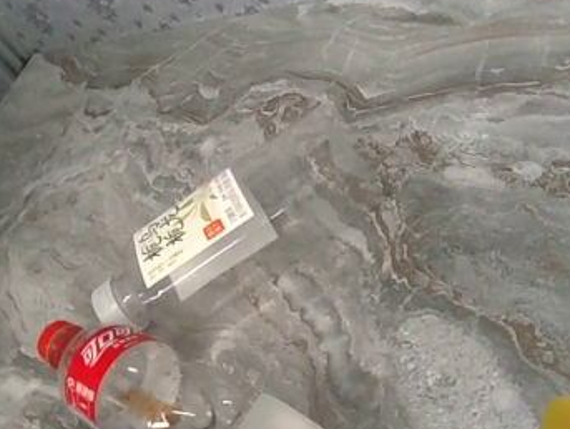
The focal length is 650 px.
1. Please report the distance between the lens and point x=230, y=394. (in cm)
Around 35.6 centimeters.
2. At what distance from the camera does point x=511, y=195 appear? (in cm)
Around 38.3 centimeters.
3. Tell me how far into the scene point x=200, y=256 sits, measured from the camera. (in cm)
Its depth is about 39.0 centimeters.
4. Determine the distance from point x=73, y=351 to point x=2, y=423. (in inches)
Roughly 5.0 inches.
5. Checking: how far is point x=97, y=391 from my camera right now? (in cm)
It's 34.8 centimeters away.
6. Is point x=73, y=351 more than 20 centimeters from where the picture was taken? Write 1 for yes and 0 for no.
1
